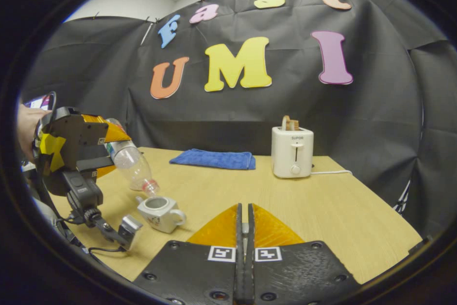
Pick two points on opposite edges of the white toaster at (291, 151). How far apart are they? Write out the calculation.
True size ≈ 13.0 cm
Edge pixels: (271, 151), (312, 153)
Size in pixels = sqrt((312 - 271)^2 + (153 - 151)^2) = 41 px
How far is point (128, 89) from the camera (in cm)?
102.9
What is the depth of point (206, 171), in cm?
57.0
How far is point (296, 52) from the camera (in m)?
0.575
